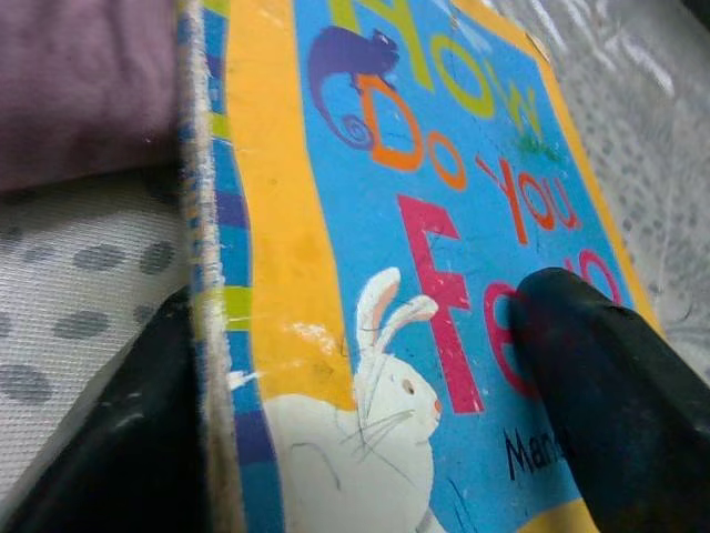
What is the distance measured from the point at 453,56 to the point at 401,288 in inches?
3.51

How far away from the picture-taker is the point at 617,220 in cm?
20.6

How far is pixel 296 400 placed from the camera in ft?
0.203

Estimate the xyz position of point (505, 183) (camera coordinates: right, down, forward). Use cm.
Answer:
(4.3, -2.3, 12.9)

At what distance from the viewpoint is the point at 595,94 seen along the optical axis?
0.276m

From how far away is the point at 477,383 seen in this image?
90 millimetres

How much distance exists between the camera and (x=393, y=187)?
0.096 m

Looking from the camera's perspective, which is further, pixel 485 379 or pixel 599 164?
pixel 599 164

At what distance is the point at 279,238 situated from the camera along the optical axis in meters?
0.072

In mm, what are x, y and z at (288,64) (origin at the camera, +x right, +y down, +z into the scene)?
(-13, -39, 89)

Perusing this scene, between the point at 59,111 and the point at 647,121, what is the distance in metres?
0.342

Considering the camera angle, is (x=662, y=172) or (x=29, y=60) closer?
(x=29, y=60)

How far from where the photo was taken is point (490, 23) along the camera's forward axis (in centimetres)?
17.8

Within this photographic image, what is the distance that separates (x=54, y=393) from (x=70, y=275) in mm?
22

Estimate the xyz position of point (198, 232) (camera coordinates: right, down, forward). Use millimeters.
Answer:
(-23, -5, 66)

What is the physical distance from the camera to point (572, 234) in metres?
0.146

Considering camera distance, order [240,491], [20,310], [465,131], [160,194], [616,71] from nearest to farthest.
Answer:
1. [240,491]
2. [20,310]
3. [160,194]
4. [465,131]
5. [616,71]

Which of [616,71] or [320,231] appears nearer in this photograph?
[320,231]

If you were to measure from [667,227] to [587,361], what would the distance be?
0.645 feet

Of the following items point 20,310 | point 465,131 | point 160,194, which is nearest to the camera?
point 20,310

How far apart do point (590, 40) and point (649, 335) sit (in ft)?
1.145

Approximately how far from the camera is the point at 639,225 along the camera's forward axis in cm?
21.4

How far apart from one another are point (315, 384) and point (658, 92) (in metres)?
0.410
